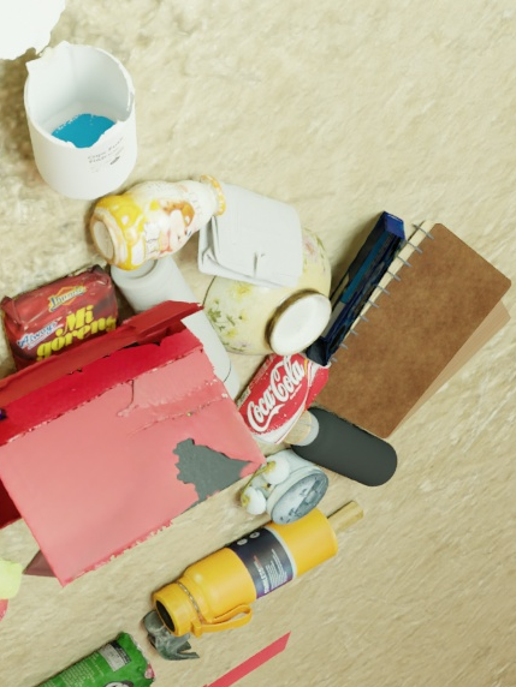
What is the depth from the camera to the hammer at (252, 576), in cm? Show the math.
Opposite edges: (147, 632), (362, 512)
Actual size across the view ≈ 32.3 cm
Apparent size = sqrt((362 - 147)^2 + (632 - 512)^2) = 246 px
Focal length ≈ 1100 px
Distance from the camera = focal length * actual size / apparent size = 1100 * 32.3 / 246 = 144.4 cm
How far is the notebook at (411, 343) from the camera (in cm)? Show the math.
Opposite edges: (479, 253), (344, 418)
Actual size across the view ≈ 23.4 cm
Apparent size = sqrt((479 - 344)^2 + (418 - 253)^2) = 213 px
Distance from the camera = focal length * actual size / apparent size = 1100 * 23.4 / 213 = 120.8 cm
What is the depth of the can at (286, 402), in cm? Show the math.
Opposite edges: (312, 360), (254, 438)
Actual size across the view ≈ 10.1 cm
Apparent size = sqrt((312 - 254)^2 + (438 - 360)^2) = 97 px
Distance from the camera = focal length * actual size / apparent size = 1100 * 10.1 / 97 = 114.5 cm
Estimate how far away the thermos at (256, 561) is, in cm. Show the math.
Opposite edges: (162, 624), (360, 511)
Actual size across the view ≈ 27.9 cm
Apparent size = sqrt((360 - 162)^2 + (624 - 511)^2) = 228 px
Distance from the camera = focal length * actual size / apparent size = 1100 * 27.9 / 228 = 134.6 cm
